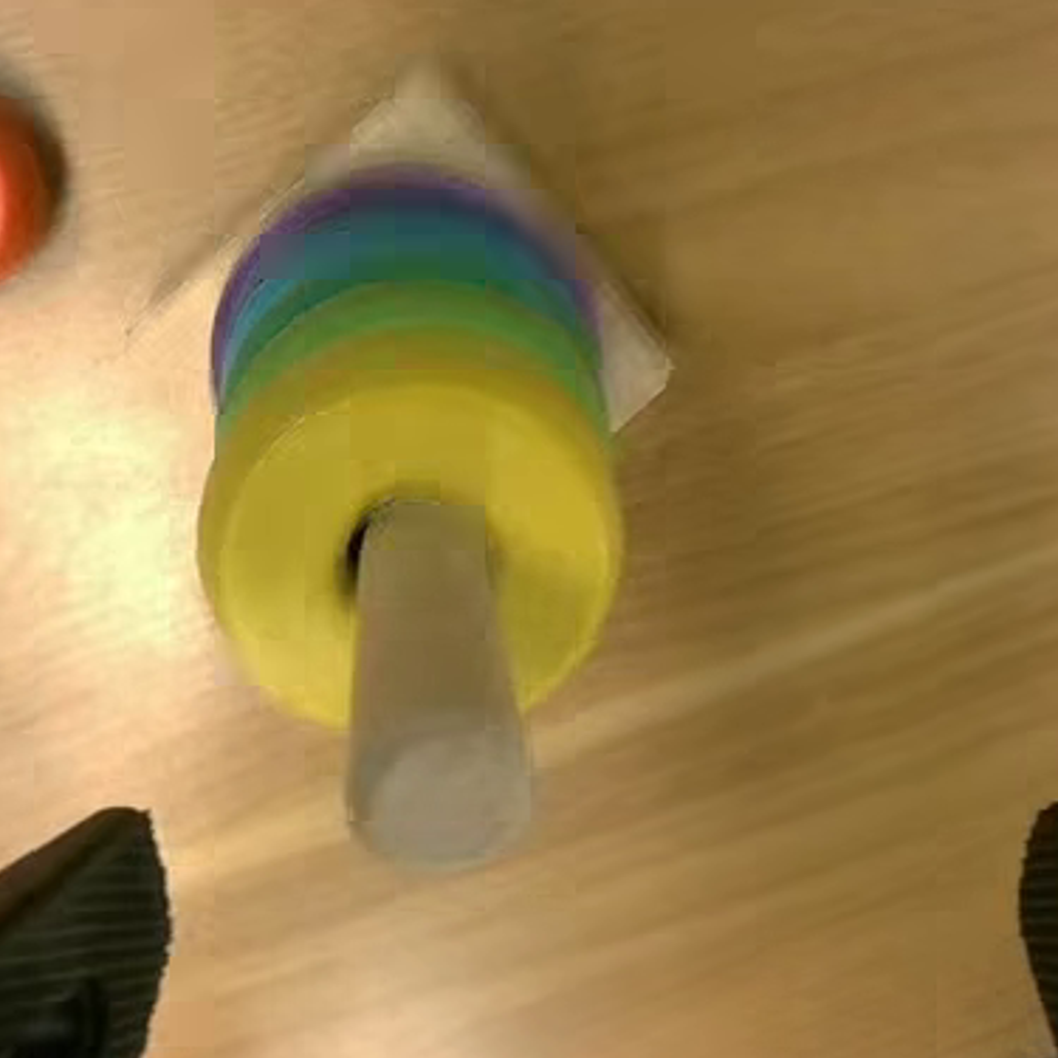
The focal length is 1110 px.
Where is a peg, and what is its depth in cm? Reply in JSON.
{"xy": [430, 734], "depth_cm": 7.6}
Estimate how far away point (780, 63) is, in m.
0.25
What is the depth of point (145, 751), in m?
0.28
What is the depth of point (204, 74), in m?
0.23
